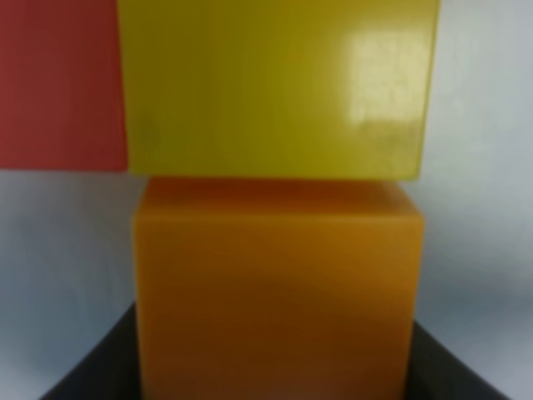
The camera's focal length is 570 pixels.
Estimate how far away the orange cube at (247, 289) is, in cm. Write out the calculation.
Real size ≈ 3.9 cm
Opposite edges: (138, 289), (415, 289)
Apparent size = 415 - 138 = 277 px
Depth = focal length * real size / apparent size = 570 * 3.9 / 277 = 8.0 cm
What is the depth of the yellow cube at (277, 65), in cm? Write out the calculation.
Real size ≈ 3.9 cm
Opposite edges: (123, 65), (431, 65)
Apparent size = 431 - 123 = 308 px
Depth = focal length * real size / apparent size = 570 * 3.9 / 308 = 7.2 cm
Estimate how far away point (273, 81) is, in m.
0.073
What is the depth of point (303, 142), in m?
0.075
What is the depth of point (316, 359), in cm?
8.5
